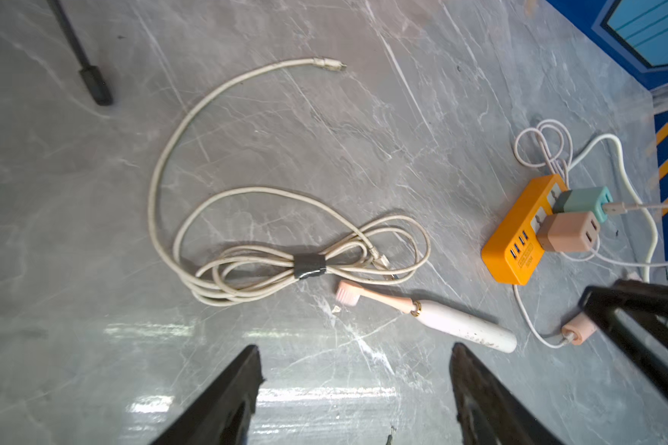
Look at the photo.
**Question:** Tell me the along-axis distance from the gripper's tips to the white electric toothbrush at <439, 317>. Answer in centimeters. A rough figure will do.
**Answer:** 12

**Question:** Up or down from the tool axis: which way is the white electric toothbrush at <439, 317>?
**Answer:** down

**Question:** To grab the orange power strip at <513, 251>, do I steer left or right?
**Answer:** right

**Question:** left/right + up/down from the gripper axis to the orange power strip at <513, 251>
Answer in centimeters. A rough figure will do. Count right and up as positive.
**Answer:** 18, -8

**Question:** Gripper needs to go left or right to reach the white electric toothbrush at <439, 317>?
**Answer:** right

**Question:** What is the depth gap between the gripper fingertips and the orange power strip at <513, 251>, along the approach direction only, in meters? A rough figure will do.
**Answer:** 0.18

